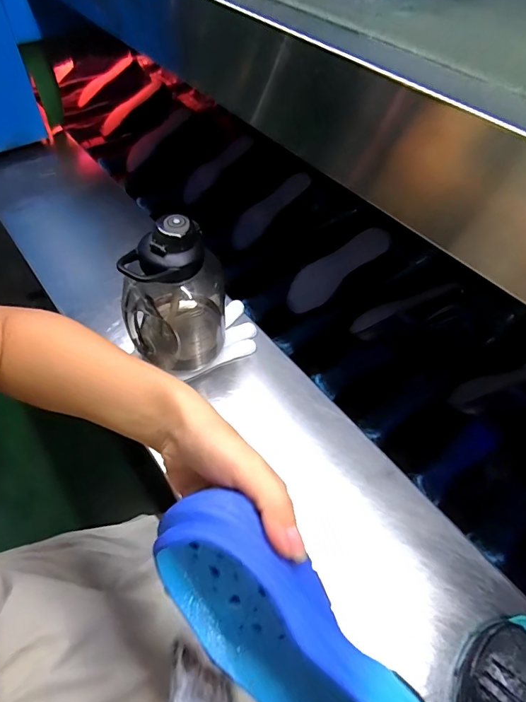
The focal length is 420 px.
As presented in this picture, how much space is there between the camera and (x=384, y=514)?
0.51m

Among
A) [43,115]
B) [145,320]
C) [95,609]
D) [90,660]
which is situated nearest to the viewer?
[90,660]

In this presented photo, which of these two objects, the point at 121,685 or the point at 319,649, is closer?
the point at 319,649

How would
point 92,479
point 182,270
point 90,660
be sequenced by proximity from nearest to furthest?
point 90,660 → point 182,270 → point 92,479

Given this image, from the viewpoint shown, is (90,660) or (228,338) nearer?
(90,660)

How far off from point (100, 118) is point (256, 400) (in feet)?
2.66

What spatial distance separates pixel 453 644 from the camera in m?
0.45

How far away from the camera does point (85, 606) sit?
37.5cm

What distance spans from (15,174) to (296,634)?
905mm

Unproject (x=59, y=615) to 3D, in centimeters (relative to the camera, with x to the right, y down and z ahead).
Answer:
(-16.4, 21.0, 35.0)

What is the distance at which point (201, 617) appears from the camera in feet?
0.83

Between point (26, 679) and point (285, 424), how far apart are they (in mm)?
347

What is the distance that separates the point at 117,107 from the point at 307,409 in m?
0.82

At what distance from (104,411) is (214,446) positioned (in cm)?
10.0

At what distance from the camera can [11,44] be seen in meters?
0.71

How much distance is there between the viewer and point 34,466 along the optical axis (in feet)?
3.44

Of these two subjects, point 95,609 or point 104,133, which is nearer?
point 95,609

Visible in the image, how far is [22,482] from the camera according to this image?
1.01m

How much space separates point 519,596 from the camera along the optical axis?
47.3 cm

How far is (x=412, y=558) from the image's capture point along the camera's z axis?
491 mm

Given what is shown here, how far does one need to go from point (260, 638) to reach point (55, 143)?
0.95 meters

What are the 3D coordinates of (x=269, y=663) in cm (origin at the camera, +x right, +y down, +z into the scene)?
(0.3, 17.8, 25.9)

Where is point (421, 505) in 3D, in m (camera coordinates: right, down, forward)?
(0.186, 0.179, 0.521)
